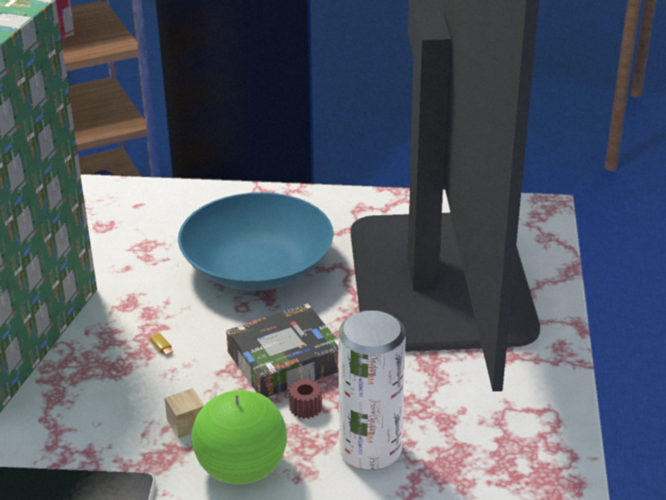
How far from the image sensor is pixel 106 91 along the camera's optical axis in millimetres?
2297

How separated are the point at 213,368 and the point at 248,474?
174 mm

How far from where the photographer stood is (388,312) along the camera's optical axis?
1.210 metres

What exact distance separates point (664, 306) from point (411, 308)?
1.443m

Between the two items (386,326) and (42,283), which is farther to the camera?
(42,283)

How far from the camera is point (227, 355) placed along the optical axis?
1176 mm

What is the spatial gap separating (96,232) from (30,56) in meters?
0.321

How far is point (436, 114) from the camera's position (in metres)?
1.125

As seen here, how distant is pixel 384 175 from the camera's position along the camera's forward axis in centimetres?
294.2

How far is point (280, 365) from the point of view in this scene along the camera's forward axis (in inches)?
44.12

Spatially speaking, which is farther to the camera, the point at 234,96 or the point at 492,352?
the point at 234,96

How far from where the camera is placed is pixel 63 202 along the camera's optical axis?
3.799 ft

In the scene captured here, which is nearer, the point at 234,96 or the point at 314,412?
the point at 314,412

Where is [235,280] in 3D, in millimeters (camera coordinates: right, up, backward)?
(-94, -29, -1205)

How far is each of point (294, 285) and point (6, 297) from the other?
0.301m

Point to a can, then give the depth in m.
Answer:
(370, 389), 0.996 m

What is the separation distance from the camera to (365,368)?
98.4 cm

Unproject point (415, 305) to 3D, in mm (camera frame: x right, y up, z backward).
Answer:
(79, -54, -1219)

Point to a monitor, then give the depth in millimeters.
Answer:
(478, 181), 973 millimeters
